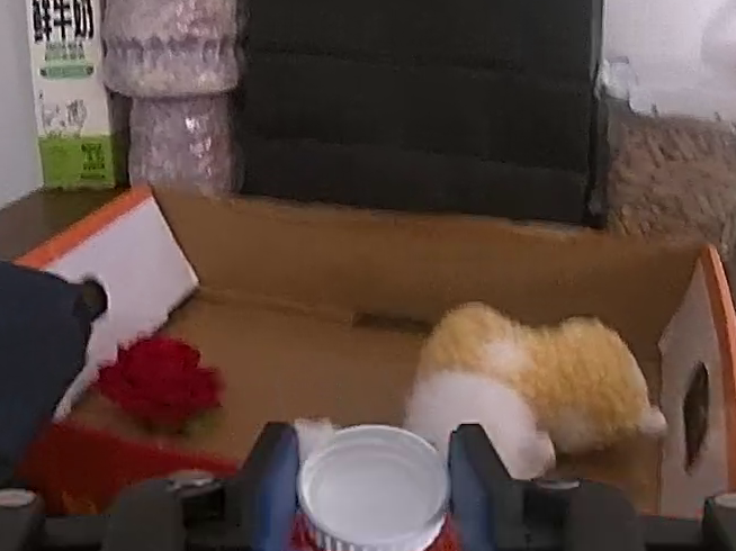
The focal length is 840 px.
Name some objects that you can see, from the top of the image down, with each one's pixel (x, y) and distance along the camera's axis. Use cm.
red rose: [162, 382], 37.9 cm
plush toy: [572, 386], 34.4 cm

